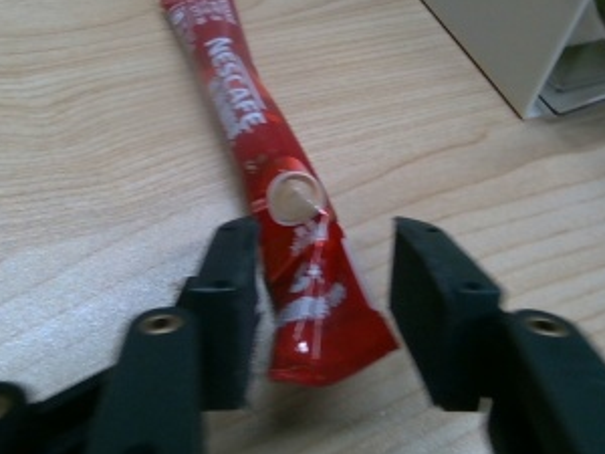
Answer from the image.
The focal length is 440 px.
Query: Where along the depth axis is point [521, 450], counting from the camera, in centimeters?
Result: The camera is 6 cm from point [521, 450].
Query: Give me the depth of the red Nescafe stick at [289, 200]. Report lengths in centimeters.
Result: The camera is 11 cm from the red Nescafe stick at [289, 200].
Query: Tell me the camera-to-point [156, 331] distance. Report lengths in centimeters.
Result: It's about 6 cm away.
